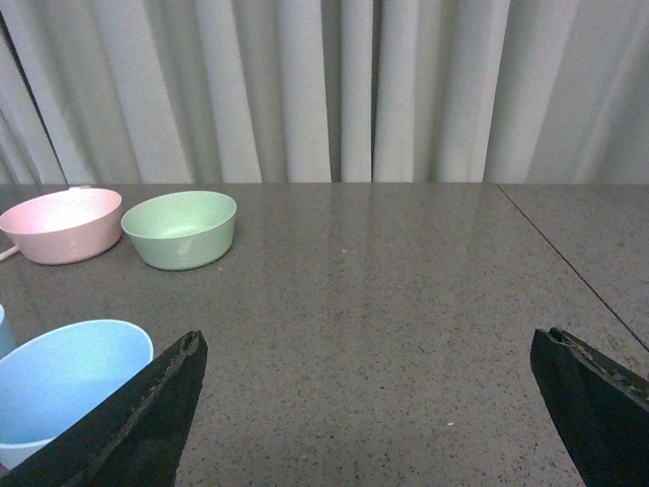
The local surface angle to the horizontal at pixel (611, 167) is 84 deg.
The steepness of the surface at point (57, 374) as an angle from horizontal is 72 deg.
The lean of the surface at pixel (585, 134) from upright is 5 deg.
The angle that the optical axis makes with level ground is 29 deg.
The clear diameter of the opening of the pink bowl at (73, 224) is 10.9 centimetres.
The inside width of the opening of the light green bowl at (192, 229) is 11.3 centimetres.
